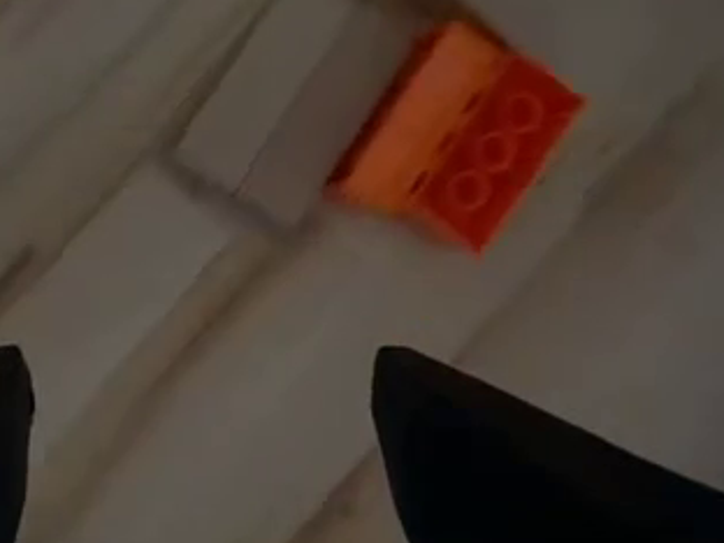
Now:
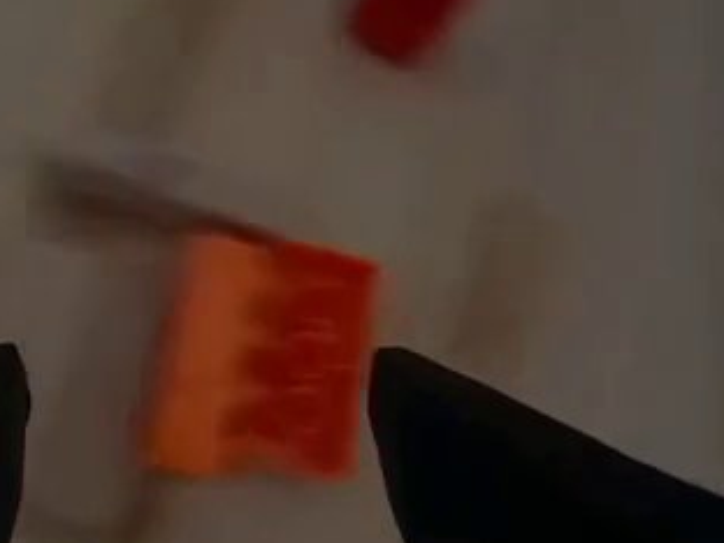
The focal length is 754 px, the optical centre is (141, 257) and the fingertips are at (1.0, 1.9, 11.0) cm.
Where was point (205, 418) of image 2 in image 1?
[396, 172]
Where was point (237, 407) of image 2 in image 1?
[421, 171]
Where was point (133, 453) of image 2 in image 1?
[328, 180]
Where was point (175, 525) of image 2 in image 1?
[329, 245]
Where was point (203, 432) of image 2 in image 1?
[386, 179]
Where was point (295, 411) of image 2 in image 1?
[465, 191]
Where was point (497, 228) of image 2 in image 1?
[701, 102]
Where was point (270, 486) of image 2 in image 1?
[417, 241]
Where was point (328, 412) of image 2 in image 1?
[487, 201]
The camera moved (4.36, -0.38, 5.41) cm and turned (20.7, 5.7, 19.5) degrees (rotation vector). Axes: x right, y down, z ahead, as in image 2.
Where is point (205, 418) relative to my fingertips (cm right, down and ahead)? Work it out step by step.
Same point in image 1: (396, 172)
Lens distortion: small
With the camera's turn undone = (396, 172) rotated by (-20.7, -5.7, -19.5) degrees = (321, 375)
Parallax in x = 321 - 205 = 116 px
Pixels from centre = 321 - 141 = 180 px
Depth = (focal length * move right - pixels from centre * move ahead) / parallax = (754 * 4.36 - 180 * 5.41) / 116 = (3287.44 - 973.8) / 116 = 2313.64 / 116 = 19.9 cm
Right of the camera = (x - centre x) * depth / focal length = (205 - 141) * 19.9 / 754 = 1.7 cm
Down from the camera = (y - centre y) * depth / focal length = (418 - 257) * 19.9 / 754 = 4.2 cm
From the fingertips = (right, down, depth) - fingertips = (1.7, 4.2, 19.9) - (1.0, 1.9, 11.0) = (0.7, 2.3, 8.9) cm
Between the fingers? no
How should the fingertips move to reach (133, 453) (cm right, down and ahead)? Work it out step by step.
Same point in image 1: (328, 180)
Lens distortion: small
With the camera's turn undone = (328, 180) rotated by (-20.7, -5.7, -19.5) degrees = (263, 405)
Parallax in x = 263 - 133 = 130 px
Pixels from centre = 263 - 141 = 122 px
Depth = (focal length * move right - pixels from centre * move ahead) / parallax = (754 * 4.36 - 122 * 5.41) / 130 = (3287.44 - 660.02) / 130 = 2627.42 / 130 = 20.2 cm
Right of the camera = (x - centre x) * depth / focal length = (133 - 141) * 20.2 / 754 = -0.2 cm
Down from the camera = (y - centre y) * depth / focal length = (453 - 257) * 20.2 / 754 = 5.3 cm
From the fingertips = (right, down, depth) - fingertips = (-0.2, 5.3, 20.2) - (1.0, 1.9, 11.0) = (-1.2, 3.4, 9.2) cm
Between the fingers? no
